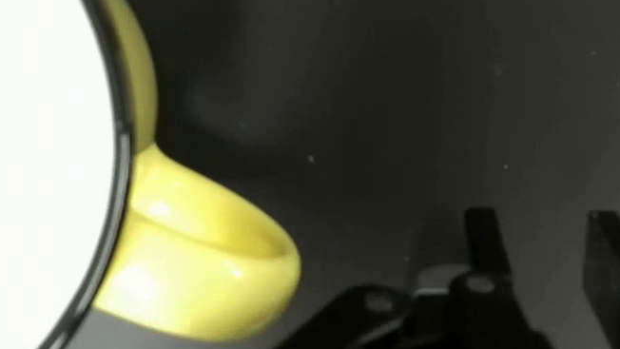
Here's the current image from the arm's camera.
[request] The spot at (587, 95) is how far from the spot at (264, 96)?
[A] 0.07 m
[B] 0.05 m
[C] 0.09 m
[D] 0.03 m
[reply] C
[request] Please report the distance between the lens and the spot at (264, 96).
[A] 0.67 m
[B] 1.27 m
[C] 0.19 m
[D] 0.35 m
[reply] C
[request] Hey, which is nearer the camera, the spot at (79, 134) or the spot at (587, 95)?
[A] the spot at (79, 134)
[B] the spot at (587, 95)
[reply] A
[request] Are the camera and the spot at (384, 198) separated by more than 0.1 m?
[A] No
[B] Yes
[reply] B
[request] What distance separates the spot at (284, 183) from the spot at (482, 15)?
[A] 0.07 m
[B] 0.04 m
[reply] A
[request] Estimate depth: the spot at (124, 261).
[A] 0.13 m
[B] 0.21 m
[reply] A
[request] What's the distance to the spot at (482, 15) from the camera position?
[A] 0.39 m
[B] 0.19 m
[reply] B
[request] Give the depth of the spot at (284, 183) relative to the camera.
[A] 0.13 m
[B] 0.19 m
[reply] B
